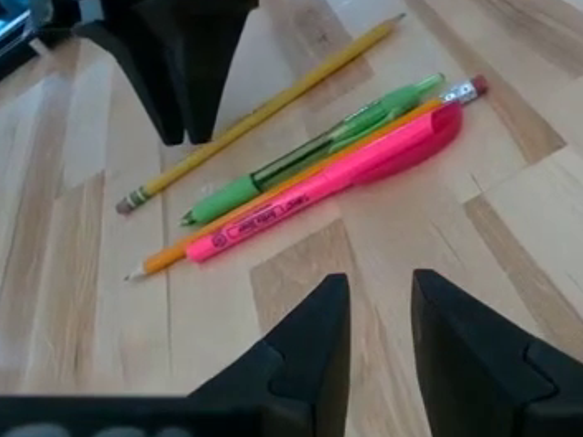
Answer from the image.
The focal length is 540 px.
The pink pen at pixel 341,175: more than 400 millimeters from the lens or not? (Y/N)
N.
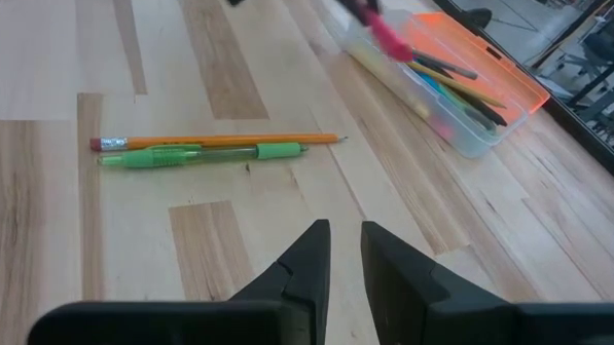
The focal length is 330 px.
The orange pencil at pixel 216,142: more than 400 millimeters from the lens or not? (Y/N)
N.
